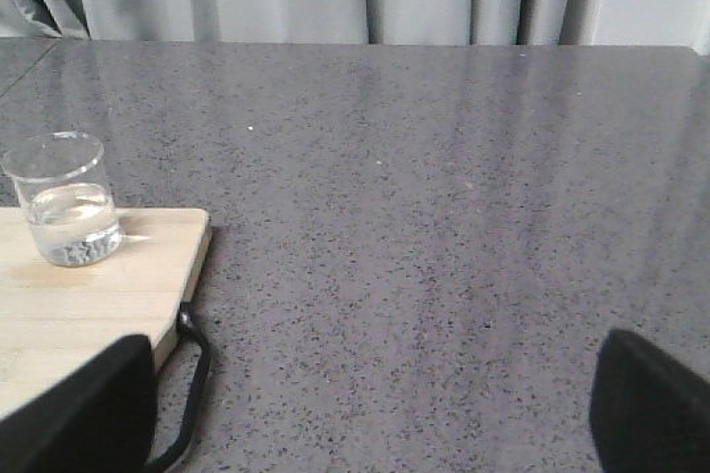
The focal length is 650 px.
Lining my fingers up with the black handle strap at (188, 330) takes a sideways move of 99 millimeters to the left.
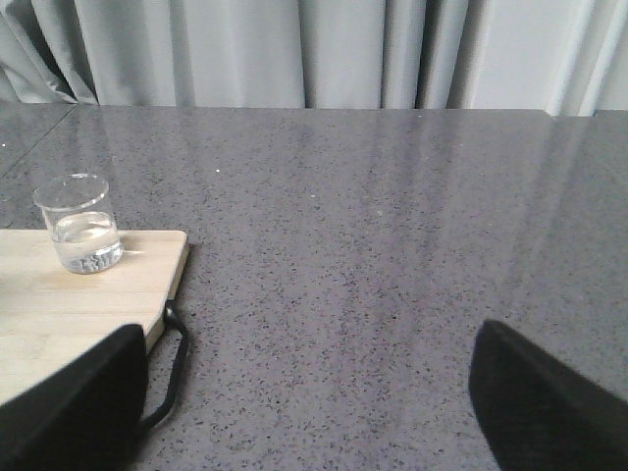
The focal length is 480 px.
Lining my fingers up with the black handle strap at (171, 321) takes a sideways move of 99 millimeters to the left.
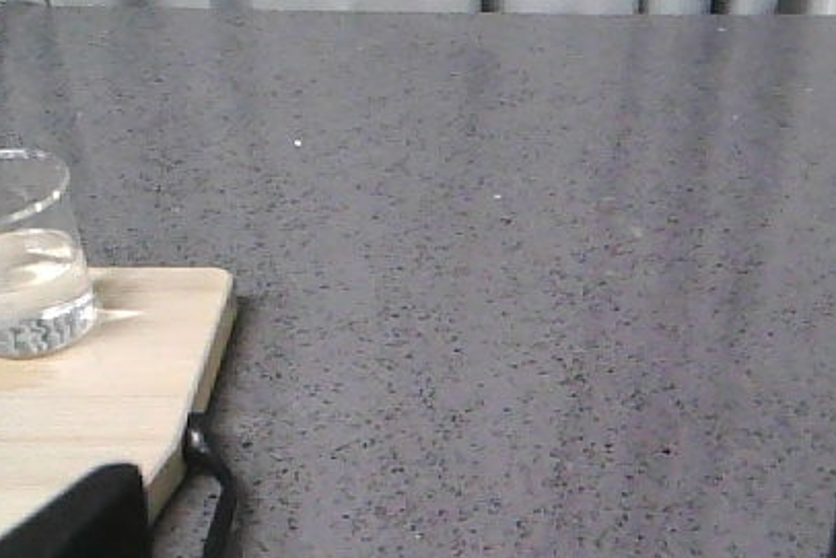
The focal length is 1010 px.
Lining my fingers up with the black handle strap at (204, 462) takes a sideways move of 98 millimeters to the left.
